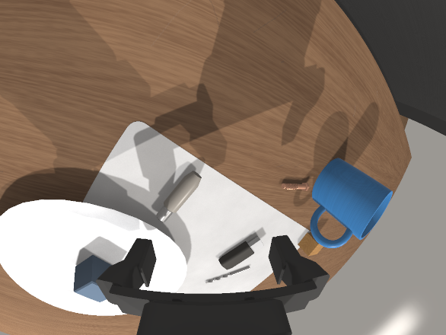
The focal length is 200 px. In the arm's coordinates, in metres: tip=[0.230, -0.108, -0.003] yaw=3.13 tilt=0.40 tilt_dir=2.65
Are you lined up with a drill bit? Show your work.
Drill bit: at (228, 275)
Spot straight below the gripper: (191, 208)
Offset right in the image ≈ 0.041 m
Offset up in the image ≈ -0.143 m
Image right, in the arm's axes = (cos(yaw), sin(yaw)) = (cos(3.13), sin(3.13)) = (-1.000, 0.012)
Image up, in the arm's axes = (-sin(yaw), cos(yaw)) = (-0.012, -1.000)
Move = offset right × image right + offset up × image up = 0.041 × (-1.000, 0.012) + (-0.143) × (-0.012, -1.000) = (-0.039, 0.143) m
Target = tip + move = (0.230, -0.108) + (-0.039, 0.143) = (0.191, 0.035) m
Length of the move = √((-0.039)² + 0.143²) = 0.148 m
Lined up (within 0.02 m)? 0.148 ≥ 0.02, so no
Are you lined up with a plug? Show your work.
Plug: at (179, 195)
Spot straight below the gripper: (191, 208)
Offset right in the image ≈ -0.011 m
Offset up in the image ≈ 0.026 m
Image right, in the arm's axes = (cos(yaw), sin(yaw)) = (cos(3.13), sin(3.13)) = (-1.000, 0.012)
Image up, in the arm's axes = (-sin(yaw), cos(yaw)) = (-0.012, -1.000)
Move = offset right × image right + offset up × image up = -0.011 × (-1.000, 0.012) + 0.026 × (-0.012, -1.000) = (0.011, -0.026) m
Target = tip + move = (0.230, -0.108) + (0.011, -0.026) = (0.241, -0.134) m
Length of the move = √(0.011² + (-0.026)²) = 0.028 m
Lined up (within 0.02 m)? 0.028 ≥ 0.02, so no
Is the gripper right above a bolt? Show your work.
Bolt: at (296, 186)
Spot straight below the gripper: (191, 208)
Offset right in the image ≈ 0.113 m
Offset up in the image ≈ -0.007 m, after correcting for the viewing angle (in raw pixels, the point is above the landing spot)
Image right, in the arm's axes = (cos(yaw), sin(yaw)) = (cos(3.13), sin(3.13)) = (-1.000, 0.012)
Image up, in the arm's axes = (-sin(yaw), cos(yaw)) = (-0.012, -1.000)
Move = offset right × image right + offset up × image up = 0.113 × (-1.000, 0.012) + (-0.007) × (-0.012, -1.000) = (-0.113, 0.008) m
Target = tip + move = (0.230, -0.108) + (-0.113, 0.008) = (0.117, -0.100) m
Length of the move = √((-0.113)² + 0.008²) = 0.113 m
Lined up (within 0.02 m)? 0.113 ≥ 0.02, so no
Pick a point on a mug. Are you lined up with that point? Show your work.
Mug: at (348, 201)
Spot straight below the gripper: (191, 208)
Offset right in the image ≈ 0.159 m
Offset up in the image ≈ -0.013 m, after correcting for the viewing angle (in raw pixels, the point is above the landing spot)
Image right, in the arm's axes = (cos(yaw), sin(yaw)) = (cos(3.13), sin(3.13)) = (-1.000, 0.012)
Image up, in the arm's axes = (-sin(yaw), cos(yaw)) = (-0.012, -1.000)
Move = offset right × image right + offset up × image up = 0.159 × (-1.000, 0.012) + (-0.013) × (-0.012, -1.000) = (-0.159, 0.015) m
Target = tip + move = (0.230, -0.108) + (-0.159, 0.015) = (0.071, -0.093) m
Length of the move = √((-0.159)² + 0.015²) = 0.160 m
Lined up (within 0.02 m)? 0.160 ≥ 0.02, so no
